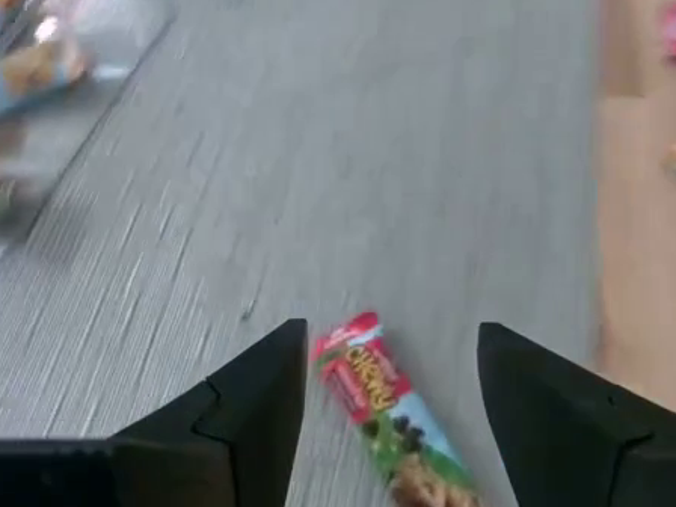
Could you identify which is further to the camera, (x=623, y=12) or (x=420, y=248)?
(x=623, y=12)

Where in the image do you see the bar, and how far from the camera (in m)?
(390, 417), 0.225 m

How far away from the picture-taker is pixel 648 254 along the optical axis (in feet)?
0.86

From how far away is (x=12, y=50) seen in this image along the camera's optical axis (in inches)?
14.29

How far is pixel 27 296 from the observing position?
285 mm

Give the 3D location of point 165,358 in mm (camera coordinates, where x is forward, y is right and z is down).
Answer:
(261, -91, 56)

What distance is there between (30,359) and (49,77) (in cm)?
20.4

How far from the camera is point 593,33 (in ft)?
1.10

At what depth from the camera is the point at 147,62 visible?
0.36m

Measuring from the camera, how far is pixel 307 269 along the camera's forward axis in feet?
0.90

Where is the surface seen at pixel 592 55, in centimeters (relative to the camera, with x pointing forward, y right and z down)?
(32.7, 17.3, -13.5)

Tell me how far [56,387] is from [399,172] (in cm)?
22.4

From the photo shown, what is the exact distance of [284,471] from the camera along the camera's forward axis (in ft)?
0.28

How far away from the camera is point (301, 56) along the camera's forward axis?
34.7cm

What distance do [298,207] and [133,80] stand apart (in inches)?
6.45

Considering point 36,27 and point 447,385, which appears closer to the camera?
point 447,385

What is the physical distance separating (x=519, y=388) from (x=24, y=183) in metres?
0.34

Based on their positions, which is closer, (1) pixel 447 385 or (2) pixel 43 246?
(1) pixel 447 385
